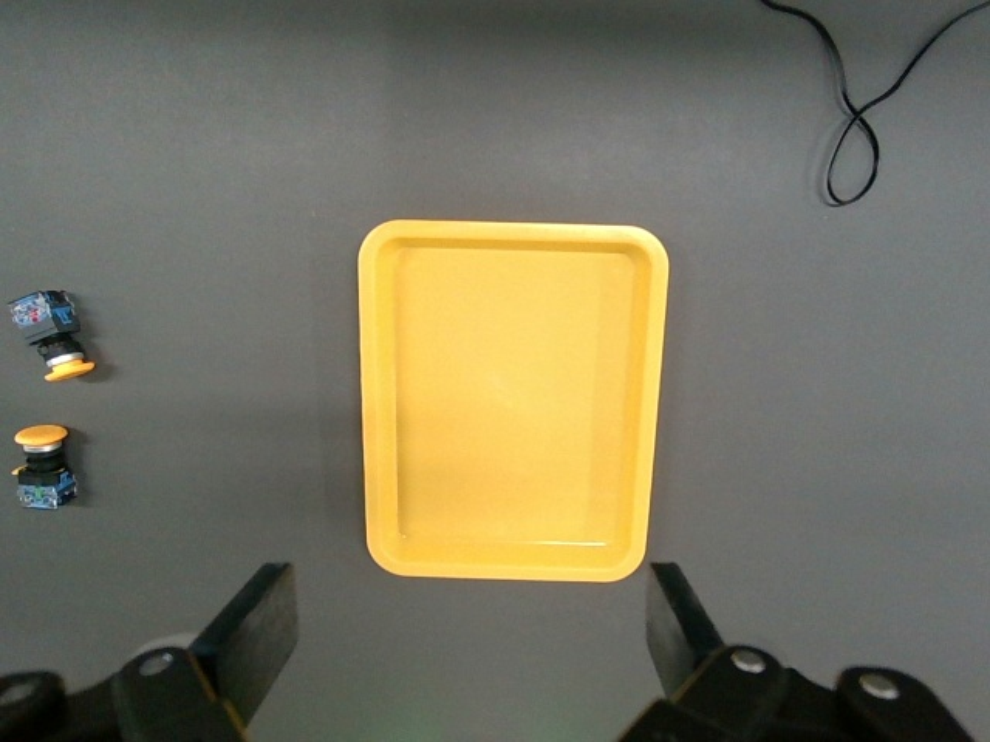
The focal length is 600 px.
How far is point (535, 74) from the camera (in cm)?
50.3
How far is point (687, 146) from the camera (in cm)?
51.2
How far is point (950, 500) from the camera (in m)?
0.574
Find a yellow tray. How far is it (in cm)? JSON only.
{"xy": [514, 336], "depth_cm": 54.9}
